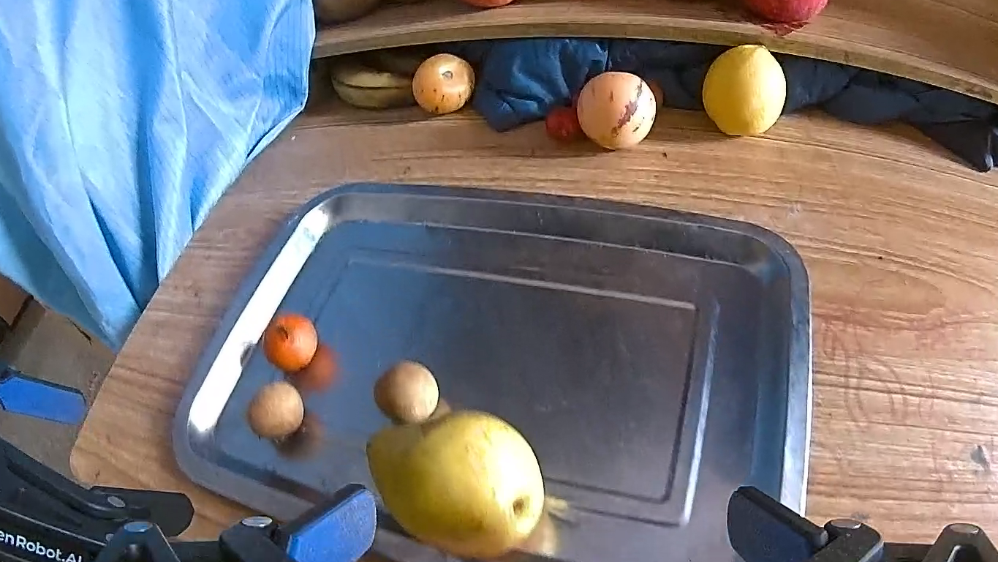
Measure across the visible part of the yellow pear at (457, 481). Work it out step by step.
Physical size ≈ 5.1 cm
Opposite edges: (441, 415), (477, 558)
Size in pixels = √((477 − 441)² + (558 − 415)²) = 147 px
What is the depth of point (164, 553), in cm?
6.7
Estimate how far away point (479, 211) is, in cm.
29.9
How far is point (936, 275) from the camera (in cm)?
25.2
